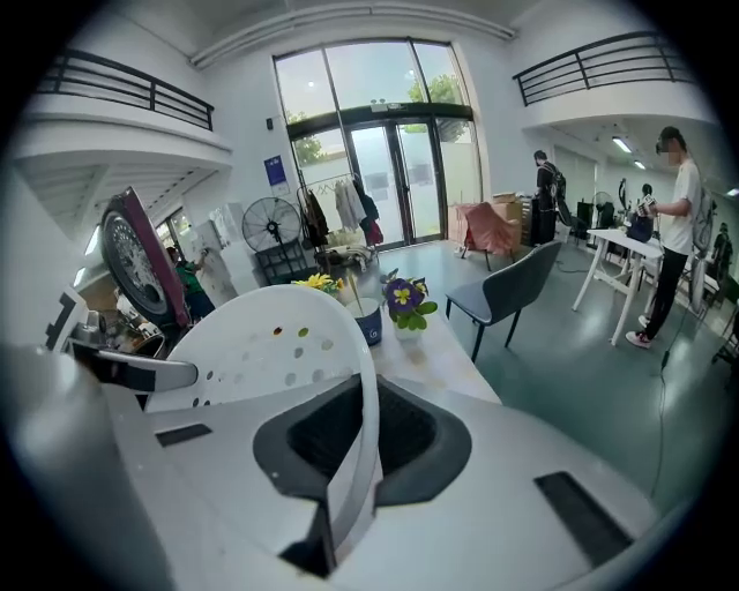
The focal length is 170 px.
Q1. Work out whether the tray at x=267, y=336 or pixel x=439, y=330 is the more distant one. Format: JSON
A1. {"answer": "pixel x=439, y=330"}

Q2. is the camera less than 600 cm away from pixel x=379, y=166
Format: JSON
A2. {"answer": true}

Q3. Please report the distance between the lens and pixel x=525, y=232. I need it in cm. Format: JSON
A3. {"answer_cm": 233.8}

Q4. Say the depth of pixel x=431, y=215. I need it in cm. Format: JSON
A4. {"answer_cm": 320.1}

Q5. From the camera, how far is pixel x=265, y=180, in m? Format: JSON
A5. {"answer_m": 2.368}

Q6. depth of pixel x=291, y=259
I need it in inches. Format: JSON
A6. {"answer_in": 118.6}

